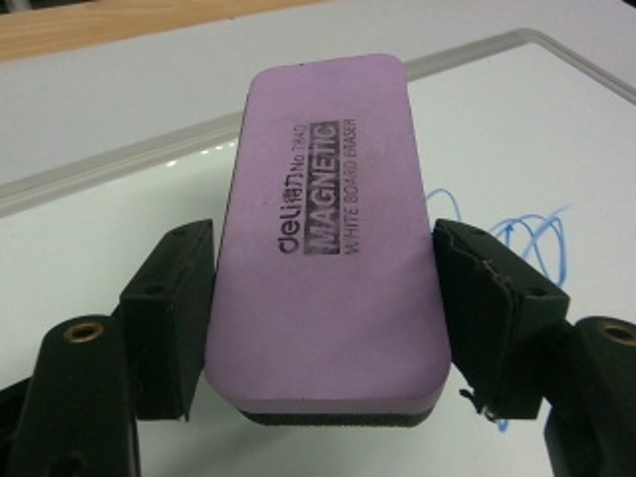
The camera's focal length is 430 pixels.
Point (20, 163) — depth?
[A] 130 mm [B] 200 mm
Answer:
[B]
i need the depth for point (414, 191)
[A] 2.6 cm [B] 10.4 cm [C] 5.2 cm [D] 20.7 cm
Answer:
[B]
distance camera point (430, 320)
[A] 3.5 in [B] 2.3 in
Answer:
[A]
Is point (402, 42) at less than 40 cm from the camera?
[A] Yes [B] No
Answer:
[A]
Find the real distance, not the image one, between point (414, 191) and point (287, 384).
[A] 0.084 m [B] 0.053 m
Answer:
[B]
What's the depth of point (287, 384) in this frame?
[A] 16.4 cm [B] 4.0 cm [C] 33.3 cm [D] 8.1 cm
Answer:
[D]
